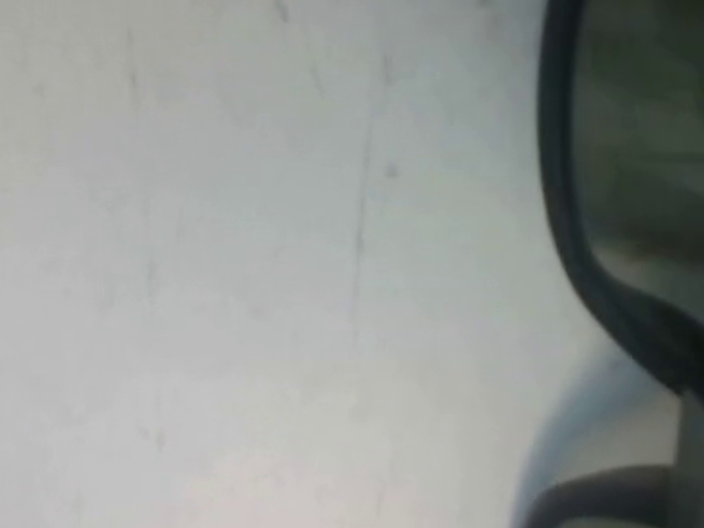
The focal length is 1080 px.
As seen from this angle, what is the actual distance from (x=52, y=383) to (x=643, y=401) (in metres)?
0.08

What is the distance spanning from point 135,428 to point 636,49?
0.268 ft

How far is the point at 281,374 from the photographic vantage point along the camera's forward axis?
14.5cm

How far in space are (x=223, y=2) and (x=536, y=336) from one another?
0.06m

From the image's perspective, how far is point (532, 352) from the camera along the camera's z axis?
14.6cm

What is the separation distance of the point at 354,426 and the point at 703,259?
0.05 metres

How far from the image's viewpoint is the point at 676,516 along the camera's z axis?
0.12 m

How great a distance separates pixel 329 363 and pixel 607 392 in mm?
39

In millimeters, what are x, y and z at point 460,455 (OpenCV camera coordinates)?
(15, 27, 152)

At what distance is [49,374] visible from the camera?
14.4 cm

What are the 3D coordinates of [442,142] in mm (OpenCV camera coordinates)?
(11, -15, 134)

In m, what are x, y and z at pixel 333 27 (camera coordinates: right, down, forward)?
(-0.002, -0.028, 0.127)

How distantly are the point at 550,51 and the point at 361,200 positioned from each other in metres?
0.03

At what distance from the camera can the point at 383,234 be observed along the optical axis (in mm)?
138

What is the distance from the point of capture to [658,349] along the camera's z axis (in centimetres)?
14.2

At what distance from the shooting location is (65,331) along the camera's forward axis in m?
0.14

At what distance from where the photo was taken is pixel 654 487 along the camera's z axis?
5.81 inches

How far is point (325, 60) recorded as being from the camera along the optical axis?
0.423ft
